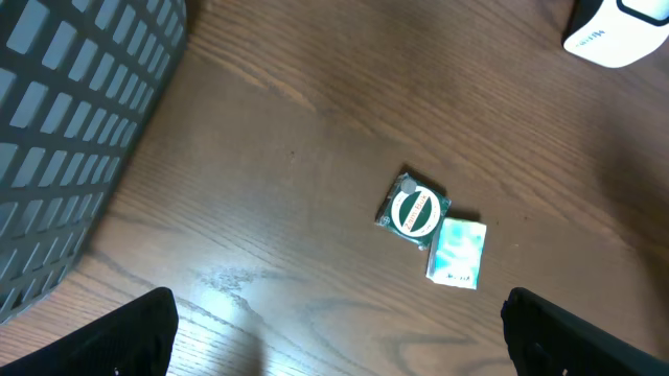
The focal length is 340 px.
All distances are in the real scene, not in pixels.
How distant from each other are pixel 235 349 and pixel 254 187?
18.2 centimetres

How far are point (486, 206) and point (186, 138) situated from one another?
1.178ft

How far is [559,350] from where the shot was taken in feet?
0.229

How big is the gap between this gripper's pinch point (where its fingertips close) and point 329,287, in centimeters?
30.5

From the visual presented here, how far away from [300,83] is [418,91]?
14.0cm

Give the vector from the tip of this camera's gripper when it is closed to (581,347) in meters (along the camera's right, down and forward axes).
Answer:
(0.048, -0.003, -0.030)

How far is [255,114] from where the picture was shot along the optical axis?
38.2 cm

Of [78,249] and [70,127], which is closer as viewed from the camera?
[70,127]

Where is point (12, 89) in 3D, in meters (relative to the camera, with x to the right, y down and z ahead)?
(-0.160, -0.049, 0.165)

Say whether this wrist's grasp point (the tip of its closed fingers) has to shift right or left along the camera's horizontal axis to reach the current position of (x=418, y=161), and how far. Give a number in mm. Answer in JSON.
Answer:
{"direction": "right", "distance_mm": 97}

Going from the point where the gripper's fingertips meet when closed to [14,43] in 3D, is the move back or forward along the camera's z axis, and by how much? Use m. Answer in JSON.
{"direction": "forward", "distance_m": 0.060}

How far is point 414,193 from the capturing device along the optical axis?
37.7cm

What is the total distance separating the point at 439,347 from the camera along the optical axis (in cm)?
40.4

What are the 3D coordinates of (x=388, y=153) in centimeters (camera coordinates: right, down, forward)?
(5.9, -4.2, 40.0)

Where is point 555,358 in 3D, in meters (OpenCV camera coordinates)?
(0.046, 0.036, 0.071)

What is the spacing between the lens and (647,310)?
0.437 m

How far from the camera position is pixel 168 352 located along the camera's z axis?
96 mm

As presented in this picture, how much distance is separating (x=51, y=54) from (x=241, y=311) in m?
0.292

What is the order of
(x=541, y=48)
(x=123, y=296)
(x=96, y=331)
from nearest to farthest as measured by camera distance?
(x=96, y=331)
(x=123, y=296)
(x=541, y=48)

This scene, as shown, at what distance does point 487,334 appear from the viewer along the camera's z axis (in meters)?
0.411

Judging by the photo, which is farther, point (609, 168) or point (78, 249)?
point (609, 168)

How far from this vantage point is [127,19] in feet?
0.763

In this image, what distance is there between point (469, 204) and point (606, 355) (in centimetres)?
36.7

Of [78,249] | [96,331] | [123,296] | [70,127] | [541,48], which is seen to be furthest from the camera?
[541,48]

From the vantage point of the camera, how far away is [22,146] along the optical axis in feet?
0.618

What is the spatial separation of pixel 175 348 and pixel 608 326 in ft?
1.737
